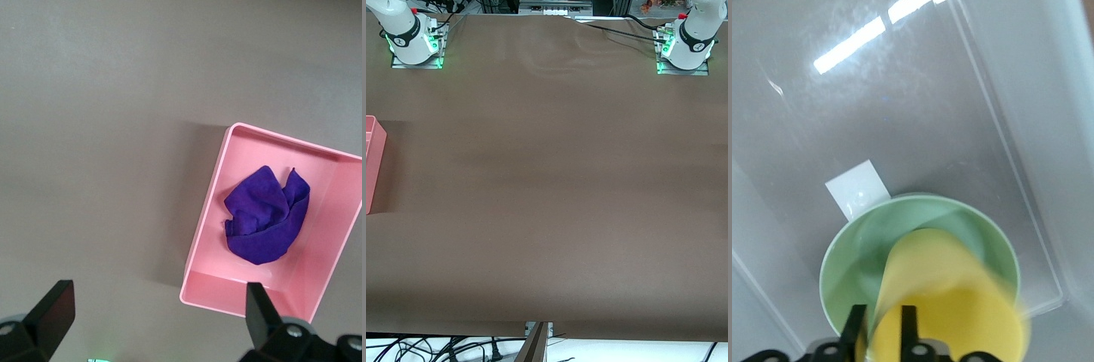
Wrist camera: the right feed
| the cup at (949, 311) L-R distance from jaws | right 3.3 cm |
